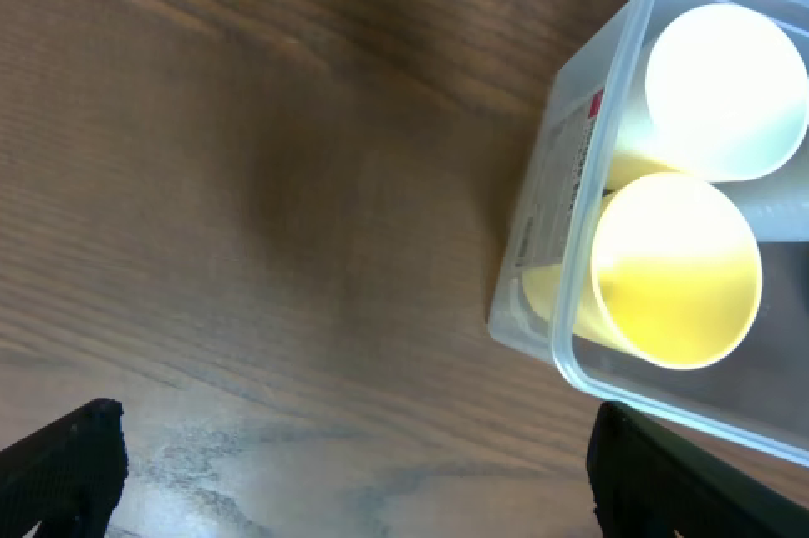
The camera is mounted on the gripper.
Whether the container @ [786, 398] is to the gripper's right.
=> yes
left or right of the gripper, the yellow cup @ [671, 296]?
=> right
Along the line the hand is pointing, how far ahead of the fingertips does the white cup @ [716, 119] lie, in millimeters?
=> 155 millimeters
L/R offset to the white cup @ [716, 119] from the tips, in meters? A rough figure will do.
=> 0.15 meters right
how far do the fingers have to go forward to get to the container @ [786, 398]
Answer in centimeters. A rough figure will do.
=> 17 centimeters
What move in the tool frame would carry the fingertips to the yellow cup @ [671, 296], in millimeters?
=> 151 millimeters right, 64 millimeters down, 145 millimeters forward
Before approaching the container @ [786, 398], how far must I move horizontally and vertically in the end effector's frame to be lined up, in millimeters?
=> 253 millimeters right, 149 millimeters down
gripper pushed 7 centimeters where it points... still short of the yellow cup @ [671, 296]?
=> yes
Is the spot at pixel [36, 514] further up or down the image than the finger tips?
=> down
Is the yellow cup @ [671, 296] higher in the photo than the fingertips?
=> yes
